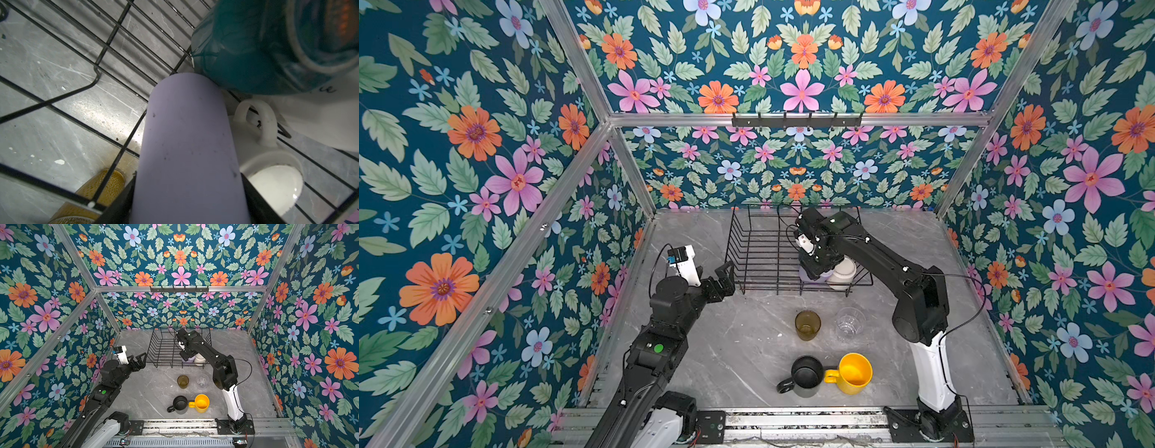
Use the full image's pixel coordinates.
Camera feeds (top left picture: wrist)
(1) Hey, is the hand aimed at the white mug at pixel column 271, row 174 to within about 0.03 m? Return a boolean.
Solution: False
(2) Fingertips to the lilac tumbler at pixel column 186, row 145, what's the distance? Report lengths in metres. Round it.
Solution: About 0.04 m.
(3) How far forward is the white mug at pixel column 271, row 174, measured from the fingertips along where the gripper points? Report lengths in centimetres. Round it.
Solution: About 1 cm.
